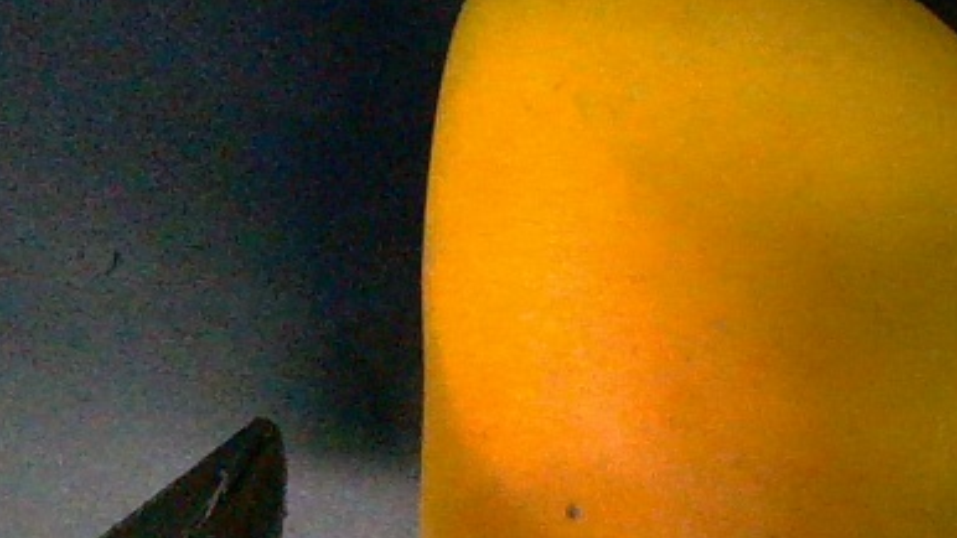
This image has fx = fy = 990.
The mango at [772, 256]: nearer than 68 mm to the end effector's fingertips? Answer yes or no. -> yes
